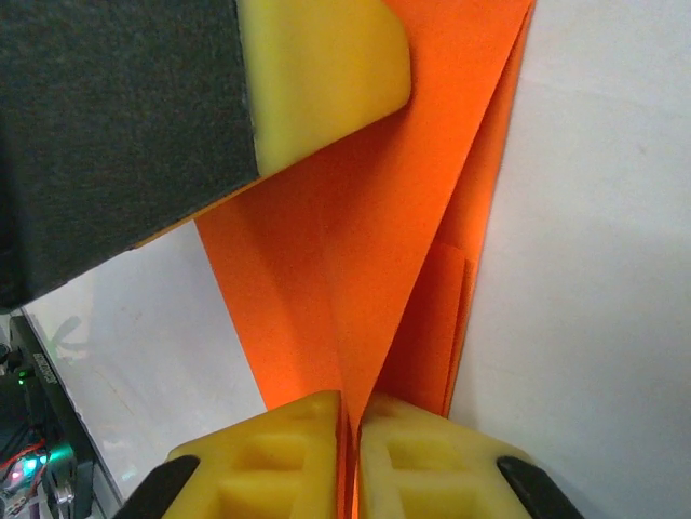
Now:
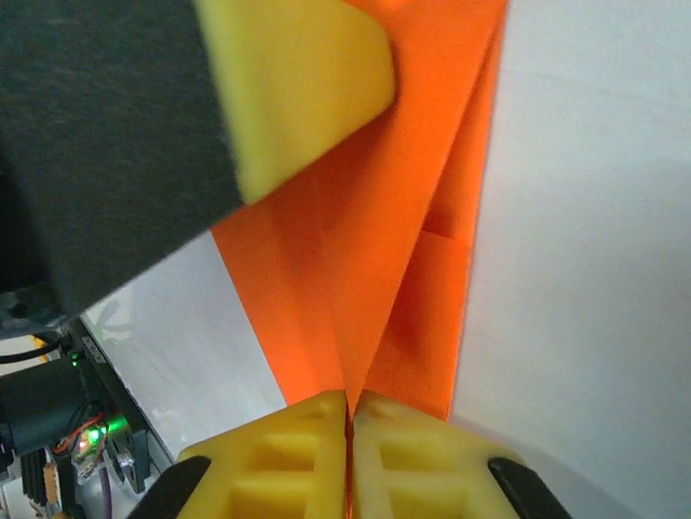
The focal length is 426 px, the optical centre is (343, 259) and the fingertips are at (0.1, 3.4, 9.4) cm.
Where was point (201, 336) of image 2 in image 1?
[172, 358]
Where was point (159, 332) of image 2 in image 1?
[123, 352]
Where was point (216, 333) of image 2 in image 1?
[191, 354]
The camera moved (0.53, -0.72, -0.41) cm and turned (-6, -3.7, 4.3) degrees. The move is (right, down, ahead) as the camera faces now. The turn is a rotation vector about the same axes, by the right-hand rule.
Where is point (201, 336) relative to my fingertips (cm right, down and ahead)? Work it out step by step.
Same point in image 1: (172, 358)
Lens distortion: small
Corrected for the turn = (172, 358) rotated by (6, 3.7, -4.3) degrees = (212, 321)
Parallax in y = 321 - 336 = -15 px
Pixels from centre = 321 - 259 = 62 px
Depth = (focal length · move down - pixels from centre · move ahead) / parallax = (426 · (-0.72) - 62 · (-0.41)) / (-15) = (-306.72 - (-25.42)) / (-15) = -281.3 / (-15) = 18.8 cm
Right of the camera = (x - centre x) · depth / focal length = (201 - 343) · 18.8 / 426 = -6.3 cm
Down from the camera = (y - centre y) · depth / focal length = (336 - 259) · 18.8 / 426 = 3.4 cm
From the fingertips = (right, down, depth) - fingertips = (-6.3, 3.4, 18.8) - (0.1, 3.4, 9.4) = (-6.4, 0.0, 9.4) cm
Would closing now pinch that exact spot? no
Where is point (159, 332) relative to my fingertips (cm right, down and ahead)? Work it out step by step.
Same point in image 1: (123, 352)
Lens distortion: small, but the point shifts too little to triangulate reliably
Estimated depth ≈ 22.1 cm
Right of the camera = (x - centre x) · depth / focal length = (159 - 343) · 22.1 / 426 = -9.5 cm
Down from the camera = (y - centre y) · depth / focal length = (332 - 259) · 22.1 / 426 = 3.8 cm
From the fingertips = (right, down, depth) - fingertips = (-9.5, 3.8, 22.1) - (0.1, 3.4, 9.4) = (-9.6, 0.4, 12.7) cm
Would closing now pinch that exact spot? no
